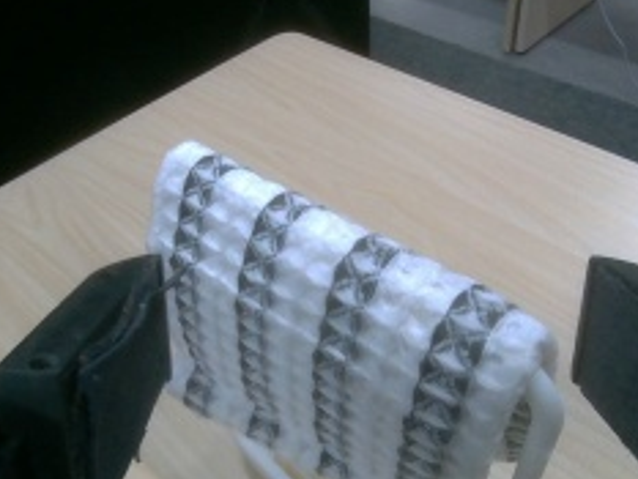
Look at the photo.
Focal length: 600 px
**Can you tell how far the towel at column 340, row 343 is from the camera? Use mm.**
173

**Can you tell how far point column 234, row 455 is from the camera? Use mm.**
335

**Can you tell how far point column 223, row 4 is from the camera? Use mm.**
1443

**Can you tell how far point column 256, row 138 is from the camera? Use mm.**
547

